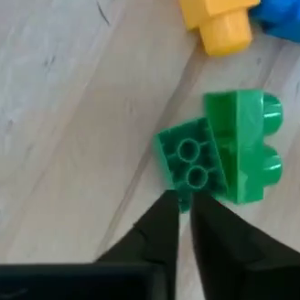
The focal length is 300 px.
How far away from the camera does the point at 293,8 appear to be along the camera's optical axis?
0.518 feet

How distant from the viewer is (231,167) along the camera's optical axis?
0.158 meters

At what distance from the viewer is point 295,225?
0.214m

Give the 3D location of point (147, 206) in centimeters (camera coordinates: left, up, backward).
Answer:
(0.1, -3.4, -18.1)

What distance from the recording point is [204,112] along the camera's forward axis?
182 mm

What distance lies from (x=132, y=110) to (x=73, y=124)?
0.034 metres

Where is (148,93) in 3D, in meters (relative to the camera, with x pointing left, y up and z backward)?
(0.001, 0.033, -0.172)

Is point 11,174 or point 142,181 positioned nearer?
point 11,174

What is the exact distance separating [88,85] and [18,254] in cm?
10.1

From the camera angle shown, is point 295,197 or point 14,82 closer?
point 14,82

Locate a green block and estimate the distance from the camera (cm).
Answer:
(226, 149), 15.9 cm

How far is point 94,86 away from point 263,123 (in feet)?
0.311

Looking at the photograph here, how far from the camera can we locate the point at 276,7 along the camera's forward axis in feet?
0.518

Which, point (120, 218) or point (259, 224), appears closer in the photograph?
point (120, 218)

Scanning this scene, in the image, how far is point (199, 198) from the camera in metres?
0.095

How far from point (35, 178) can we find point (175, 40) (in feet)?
0.364

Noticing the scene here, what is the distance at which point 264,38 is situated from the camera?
186mm

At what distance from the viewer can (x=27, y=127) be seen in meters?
0.157
